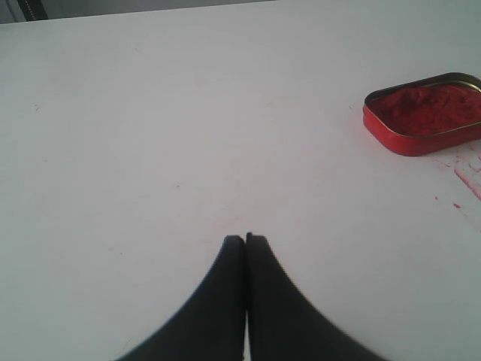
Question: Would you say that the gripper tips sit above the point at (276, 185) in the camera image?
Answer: No.

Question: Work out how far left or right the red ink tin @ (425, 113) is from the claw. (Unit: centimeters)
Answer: Best guess: 20.5 centimeters right.

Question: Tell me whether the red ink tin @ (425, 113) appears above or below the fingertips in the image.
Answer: In the image, the red ink tin @ (425, 113) is above the fingertips.

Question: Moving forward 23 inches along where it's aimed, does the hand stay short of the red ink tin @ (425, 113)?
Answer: no

